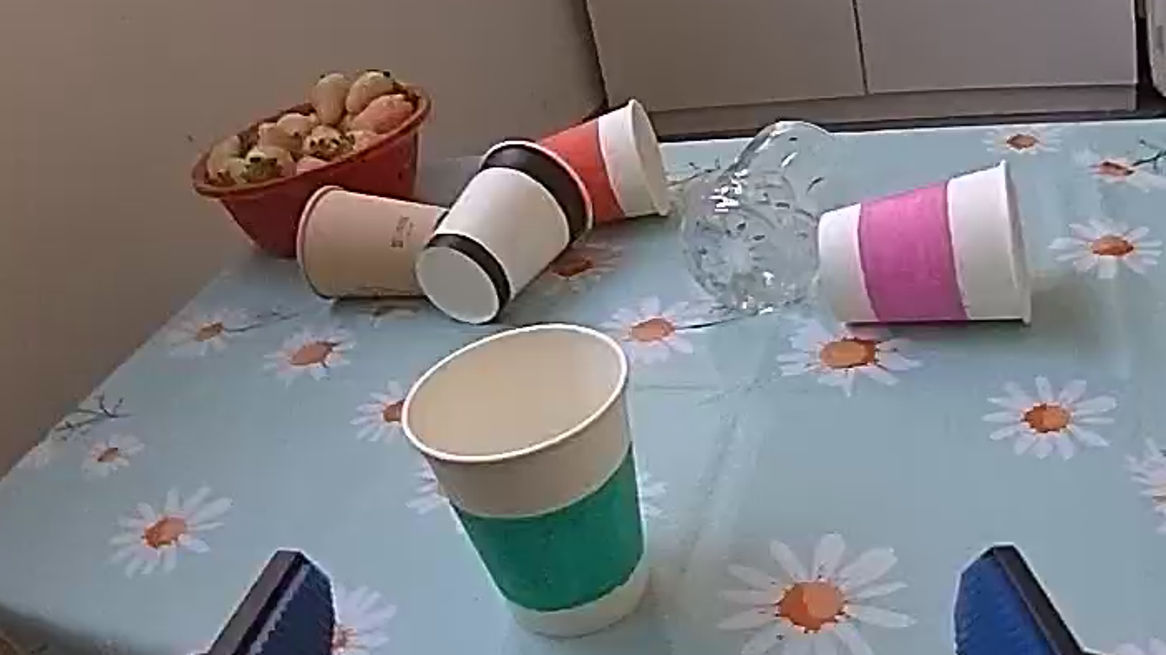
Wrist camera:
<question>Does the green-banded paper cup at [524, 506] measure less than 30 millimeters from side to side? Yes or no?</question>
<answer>no</answer>
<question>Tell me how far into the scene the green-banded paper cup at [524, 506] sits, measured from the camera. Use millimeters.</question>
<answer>The depth is 309 millimeters.</answer>
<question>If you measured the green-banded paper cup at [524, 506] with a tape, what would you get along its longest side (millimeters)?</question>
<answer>About 104 millimeters.</answer>
